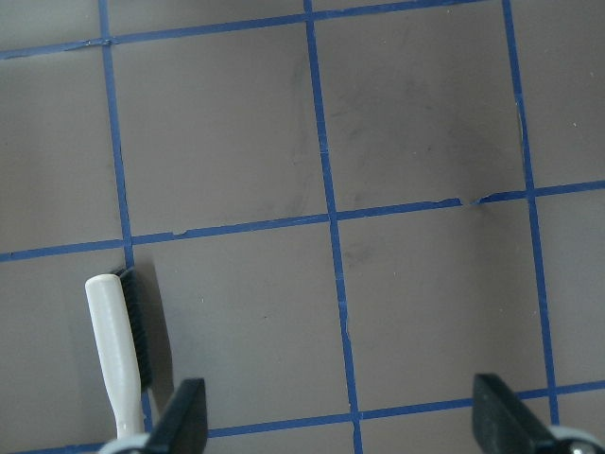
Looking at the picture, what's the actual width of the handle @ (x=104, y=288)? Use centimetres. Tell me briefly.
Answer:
The handle @ (x=104, y=288) is roughly 3.6 cm across.
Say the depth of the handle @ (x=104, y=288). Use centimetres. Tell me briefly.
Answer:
In camera coordinates, the handle @ (x=104, y=288) has a depth of 46.3 cm.
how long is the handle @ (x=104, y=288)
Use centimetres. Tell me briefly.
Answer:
In the real world, the longest dimension of the handle @ (x=104, y=288) is about 17.1 cm.
